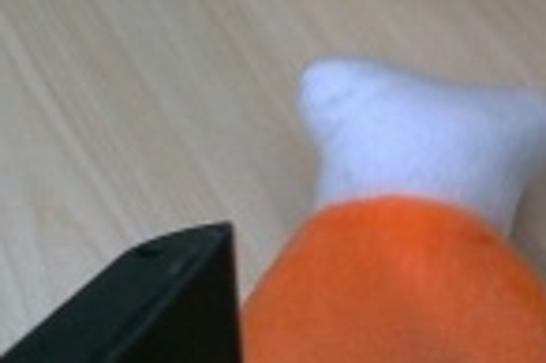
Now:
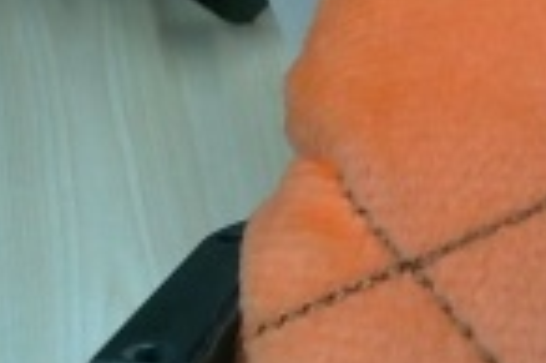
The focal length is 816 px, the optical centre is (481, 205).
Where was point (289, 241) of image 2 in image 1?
moved
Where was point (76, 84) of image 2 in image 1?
out of view
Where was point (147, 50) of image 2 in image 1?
out of view
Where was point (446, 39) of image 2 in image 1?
moved
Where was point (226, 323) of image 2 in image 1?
on the gripper
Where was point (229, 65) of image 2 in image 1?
out of view
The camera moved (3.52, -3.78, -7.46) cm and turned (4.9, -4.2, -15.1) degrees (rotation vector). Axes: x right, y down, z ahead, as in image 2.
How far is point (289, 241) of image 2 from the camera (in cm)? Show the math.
Match in image 1: it moved, so can't triangulate
Depth by eye ~ 7.4 cm
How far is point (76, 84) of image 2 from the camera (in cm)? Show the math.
Match in image 1: out of view, so can't triangulate
Depth by eye ~ 32.3 cm
